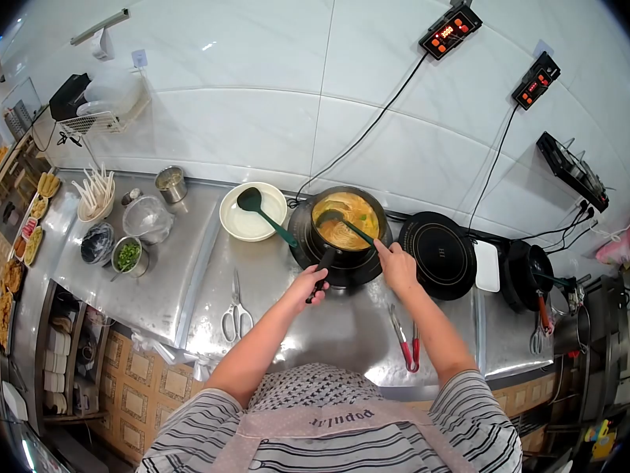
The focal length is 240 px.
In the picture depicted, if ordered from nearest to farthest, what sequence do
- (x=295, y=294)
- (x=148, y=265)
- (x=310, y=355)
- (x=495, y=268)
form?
(x=295, y=294), (x=310, y=355), (x=148, y=265), (x=495, y=268)

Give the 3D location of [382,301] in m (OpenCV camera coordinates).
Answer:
(0.207, 0.199, 0.704)

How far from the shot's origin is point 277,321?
0.413m

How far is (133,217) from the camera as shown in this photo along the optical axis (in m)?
0.693

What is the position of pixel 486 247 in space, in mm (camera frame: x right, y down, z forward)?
(719, 47, 830)

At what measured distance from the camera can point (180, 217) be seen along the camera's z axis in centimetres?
78.9

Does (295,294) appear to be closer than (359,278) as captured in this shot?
Yes

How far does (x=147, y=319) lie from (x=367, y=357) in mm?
693

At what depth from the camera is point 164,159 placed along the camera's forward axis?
2.464ft

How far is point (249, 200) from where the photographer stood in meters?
0.781

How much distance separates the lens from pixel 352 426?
0.203 meters

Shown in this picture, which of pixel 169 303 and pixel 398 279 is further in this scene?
pixel 169 303

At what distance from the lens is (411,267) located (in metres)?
0.491

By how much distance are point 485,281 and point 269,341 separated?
33.47 inches

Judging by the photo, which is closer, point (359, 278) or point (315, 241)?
point (315, 241)

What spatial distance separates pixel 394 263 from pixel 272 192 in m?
0.472

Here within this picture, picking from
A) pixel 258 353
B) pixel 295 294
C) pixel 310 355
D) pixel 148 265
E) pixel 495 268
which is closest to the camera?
pixel 258 353

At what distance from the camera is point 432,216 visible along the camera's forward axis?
817 millimetres

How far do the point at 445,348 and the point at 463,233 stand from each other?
575mm

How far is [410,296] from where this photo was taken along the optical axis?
467mm

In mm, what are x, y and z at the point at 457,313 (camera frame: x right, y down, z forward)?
(500, 270, 716)

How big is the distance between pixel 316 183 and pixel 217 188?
1.293ft

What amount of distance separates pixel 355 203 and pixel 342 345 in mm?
420
